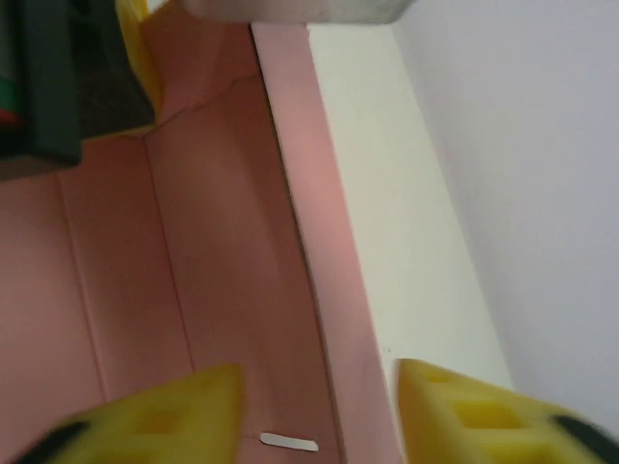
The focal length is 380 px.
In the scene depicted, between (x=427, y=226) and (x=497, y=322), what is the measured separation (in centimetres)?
24.8

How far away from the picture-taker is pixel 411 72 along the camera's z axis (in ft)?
1.592

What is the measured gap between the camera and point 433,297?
0.408 metres

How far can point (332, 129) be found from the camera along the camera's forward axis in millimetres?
313

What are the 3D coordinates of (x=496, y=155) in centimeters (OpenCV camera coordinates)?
(23.4, -9.7, 47.5)

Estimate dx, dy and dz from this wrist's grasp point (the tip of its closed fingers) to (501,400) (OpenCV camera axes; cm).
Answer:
(3.4, -0.4, -2.4)

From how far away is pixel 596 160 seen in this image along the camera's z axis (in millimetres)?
421

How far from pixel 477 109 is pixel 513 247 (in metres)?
0.192

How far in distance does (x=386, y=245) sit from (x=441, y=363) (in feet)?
0.487

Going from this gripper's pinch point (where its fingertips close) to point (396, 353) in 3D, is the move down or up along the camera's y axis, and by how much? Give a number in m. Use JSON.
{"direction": "down", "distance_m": 0.070}

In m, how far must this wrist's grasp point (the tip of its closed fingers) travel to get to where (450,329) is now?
0.372

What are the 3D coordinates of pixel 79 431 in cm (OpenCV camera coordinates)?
(-3.9, 3.3, 6.3)

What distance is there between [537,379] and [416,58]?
1.644 feet

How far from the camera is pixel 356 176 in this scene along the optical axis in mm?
331

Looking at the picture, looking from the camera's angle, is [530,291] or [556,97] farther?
[530,291]

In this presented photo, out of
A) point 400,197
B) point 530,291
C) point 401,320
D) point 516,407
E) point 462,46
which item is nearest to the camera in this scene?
point 516,407

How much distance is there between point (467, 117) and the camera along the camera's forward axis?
0.474 metres

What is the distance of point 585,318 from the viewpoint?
1.632 feet

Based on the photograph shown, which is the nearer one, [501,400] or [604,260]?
[501,400]

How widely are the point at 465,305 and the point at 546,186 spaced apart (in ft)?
0.581

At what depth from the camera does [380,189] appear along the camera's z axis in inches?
14.19

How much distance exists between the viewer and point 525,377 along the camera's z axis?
22.66 inches

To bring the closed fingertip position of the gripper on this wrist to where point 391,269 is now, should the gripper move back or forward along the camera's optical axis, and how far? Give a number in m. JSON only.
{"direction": "forward", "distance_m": 0.253}

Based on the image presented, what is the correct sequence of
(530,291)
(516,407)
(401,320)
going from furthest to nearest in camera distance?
(530,291) → (401,320) → (516,407)

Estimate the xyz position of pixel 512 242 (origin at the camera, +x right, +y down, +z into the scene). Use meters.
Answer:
(0.272, 0.014, 0.509)

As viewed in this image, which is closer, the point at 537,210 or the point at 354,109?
the point at 354,109

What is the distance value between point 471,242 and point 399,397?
50.0cm
